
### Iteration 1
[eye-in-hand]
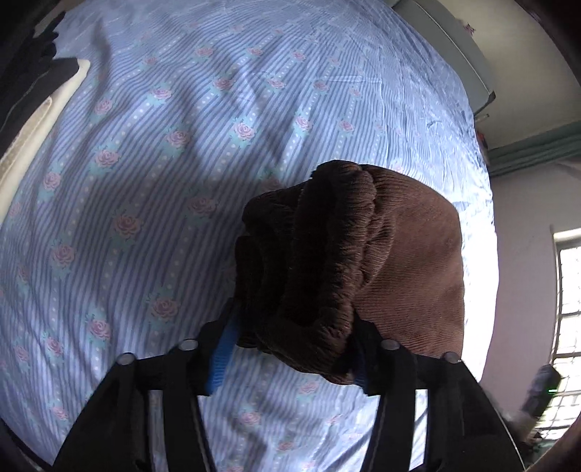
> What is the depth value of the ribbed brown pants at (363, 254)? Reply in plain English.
From the lens, the ribbed brown pants at (363, 254) is about 10.1 centimetres away.
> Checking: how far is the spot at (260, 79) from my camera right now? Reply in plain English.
The distance between the lens and the spot at (260, 79) is 20.3 centimetres.

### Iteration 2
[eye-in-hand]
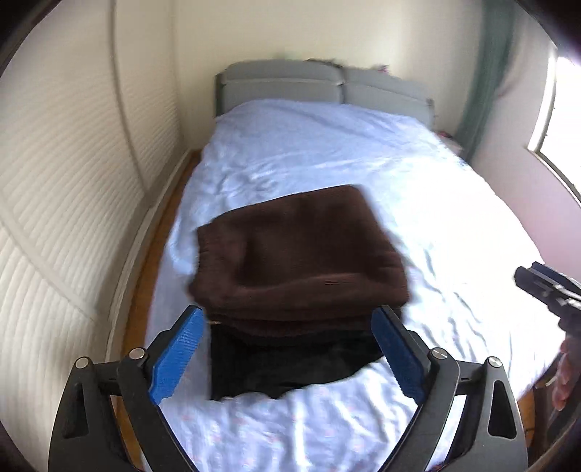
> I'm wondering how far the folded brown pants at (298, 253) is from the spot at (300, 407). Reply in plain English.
A string stretched from the spot at (300, 407) to the folded brown pants at (298, 253) would measure 28.9 centimetres.
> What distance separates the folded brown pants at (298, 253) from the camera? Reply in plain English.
In this image, the depth of the folded brown pants at (298, 253) is roughly 27.2 centimetres.
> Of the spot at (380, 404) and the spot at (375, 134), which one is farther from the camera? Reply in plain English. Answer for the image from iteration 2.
Comparing the spot at (380, 404) and the spot at (375, 134), the more distant object is the spot at (375, 134).
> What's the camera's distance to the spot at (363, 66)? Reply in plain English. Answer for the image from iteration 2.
The spot at (363, 66) has a depth from the camera of 143.1 centimetres.
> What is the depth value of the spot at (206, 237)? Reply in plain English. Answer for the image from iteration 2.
Looking through the camera, the spot at (206, 237) is about 26.4 centimetres away.
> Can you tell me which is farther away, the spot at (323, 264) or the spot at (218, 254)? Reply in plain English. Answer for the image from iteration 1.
Between the spot at (323, 264) and the spot at (218, 254), the object deeper in the scene is the spot at (218, 254).
